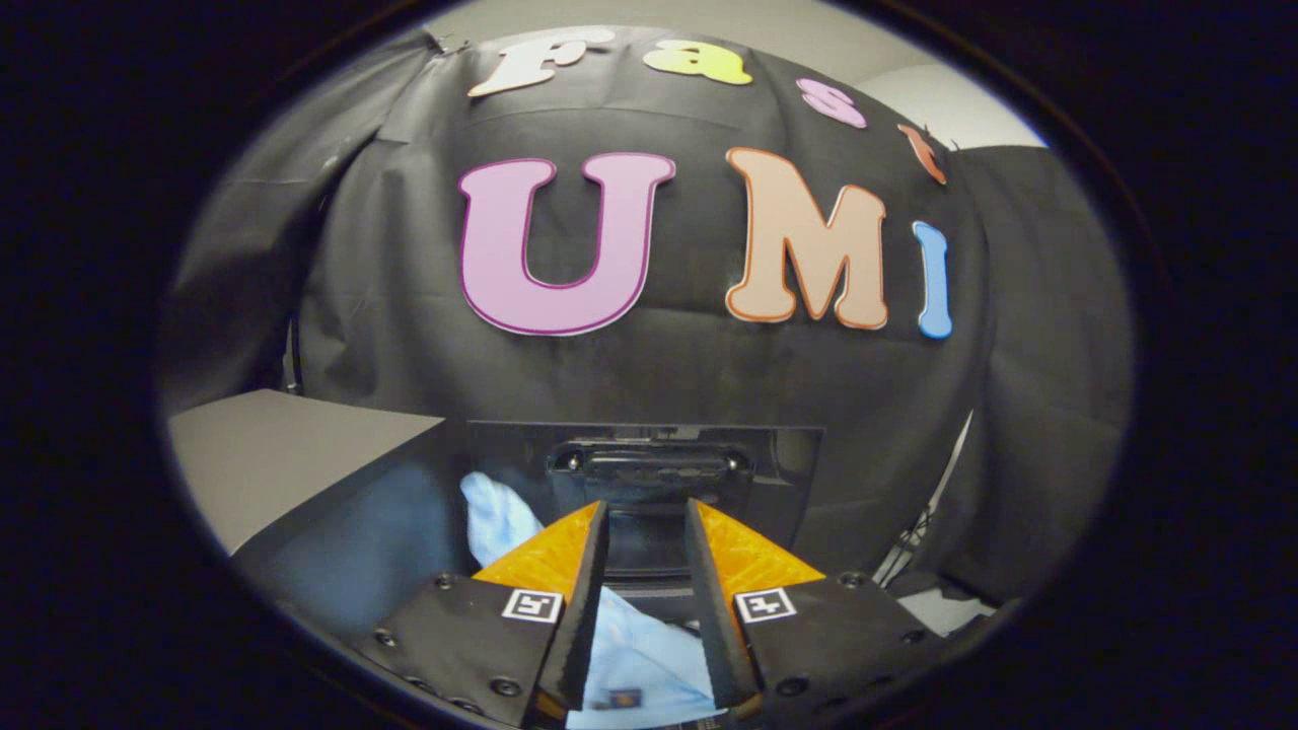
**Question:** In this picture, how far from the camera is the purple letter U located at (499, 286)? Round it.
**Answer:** 39cm

